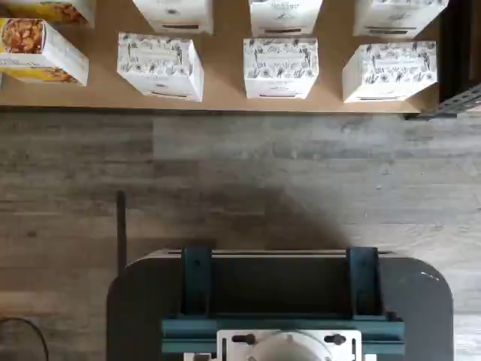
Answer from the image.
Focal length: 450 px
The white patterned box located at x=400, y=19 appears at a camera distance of eight hundred thirty-one millimetres.
